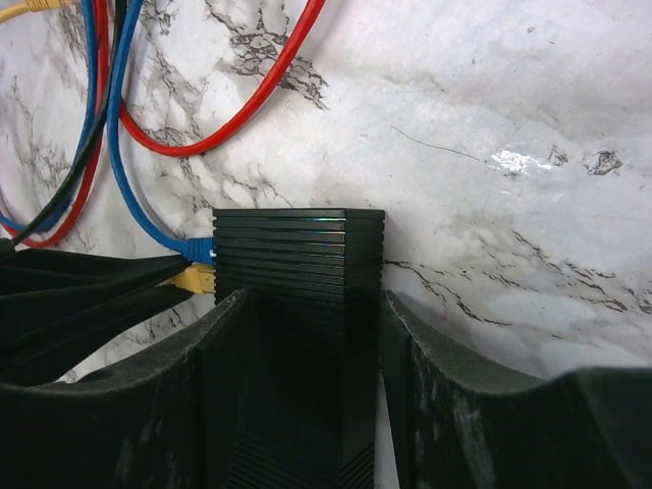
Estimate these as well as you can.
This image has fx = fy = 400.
Query: what depth is pixel x=554, y=371 at
A: 124.9 cm B: 57.4 cm C: 26.4 cm D: 12.2 cm
Result: D
Query: what is distance of pixel x=626, y=51 to the camera
A: 22.8 cm B: 11.0 cm
Result: B
Query: Would you say pixel x=392, y=349 is behind pixel x=331, y=381, depth-wise, from the camera's view?
A: No B: Yes
Result: A
Query: How long would a straight line from pixel x=406, y=258 to pixel x=542, y=121 be?
A: 19.6 cm B: 9.1 cm C: 6.2 cm D: 13.3 cm
Result: C
Query: Let me know the depth of pixel x=406, y=258.
A: 22.0 cm B: 14.8 cm C: 32.8 cm D: 9.9 cm
Result: B
Query: I need to know: is pixel x=622, y=134 over 21 cm from the camera?
A: Yes B: No
Result: B
